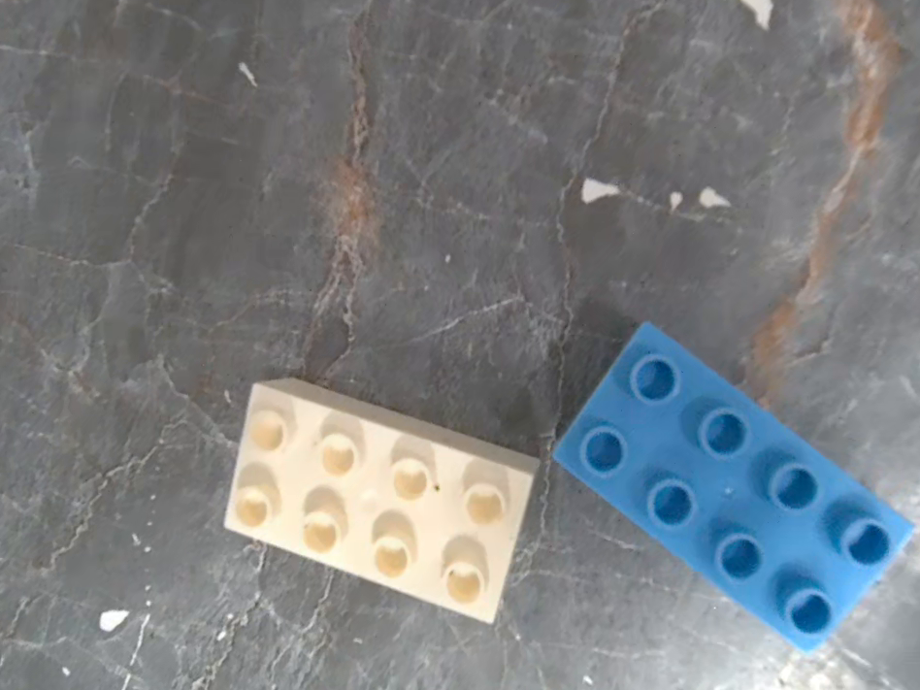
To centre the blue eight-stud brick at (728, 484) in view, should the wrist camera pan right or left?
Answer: right
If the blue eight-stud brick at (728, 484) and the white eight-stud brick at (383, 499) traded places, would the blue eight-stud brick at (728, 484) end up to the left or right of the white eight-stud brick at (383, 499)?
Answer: left
